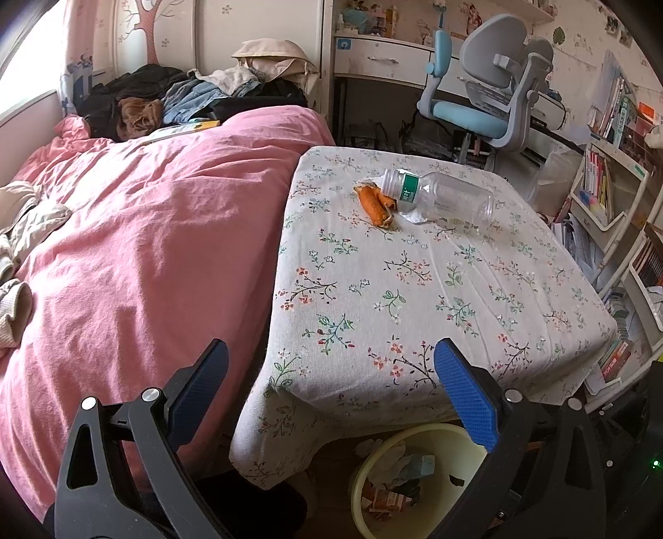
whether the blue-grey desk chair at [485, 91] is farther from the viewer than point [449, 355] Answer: yes
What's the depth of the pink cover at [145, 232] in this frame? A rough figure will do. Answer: 9 inches
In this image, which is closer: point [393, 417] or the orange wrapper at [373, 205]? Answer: point [393, 417]
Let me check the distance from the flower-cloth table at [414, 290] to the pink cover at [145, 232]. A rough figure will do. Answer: 12 inches
